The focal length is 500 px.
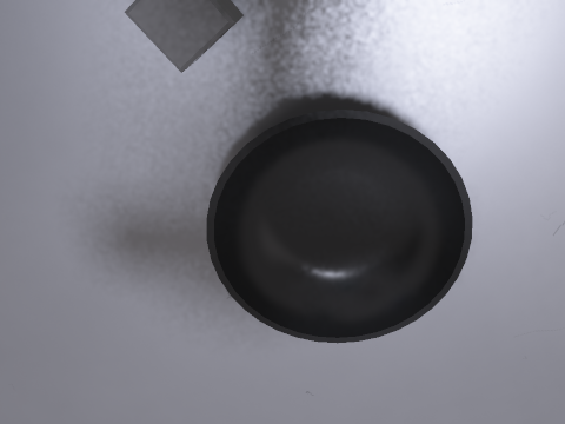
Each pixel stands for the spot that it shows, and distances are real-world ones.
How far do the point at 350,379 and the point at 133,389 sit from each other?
119 mm

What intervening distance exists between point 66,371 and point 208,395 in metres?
0.08

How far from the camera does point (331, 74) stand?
0.20 metres

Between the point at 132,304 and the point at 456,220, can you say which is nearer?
the point at 456,220

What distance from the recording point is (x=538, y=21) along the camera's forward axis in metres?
0.18

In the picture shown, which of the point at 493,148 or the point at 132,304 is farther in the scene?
the point at 132,304

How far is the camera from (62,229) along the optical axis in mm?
238

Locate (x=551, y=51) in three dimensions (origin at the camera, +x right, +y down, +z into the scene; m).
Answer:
(0.105, -0.063, 0.188)

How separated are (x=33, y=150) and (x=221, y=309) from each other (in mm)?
111

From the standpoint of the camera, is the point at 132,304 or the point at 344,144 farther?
the point at 132,304

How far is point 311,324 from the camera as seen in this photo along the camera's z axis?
0.23 meters

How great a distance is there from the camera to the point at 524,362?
0.26m

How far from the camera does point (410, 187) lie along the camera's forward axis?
0.21m

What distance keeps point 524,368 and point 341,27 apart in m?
0.20

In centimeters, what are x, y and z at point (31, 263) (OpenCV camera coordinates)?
(-11.9, 2.4, 24.8)

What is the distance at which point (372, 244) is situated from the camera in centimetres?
22.7

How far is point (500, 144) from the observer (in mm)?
206
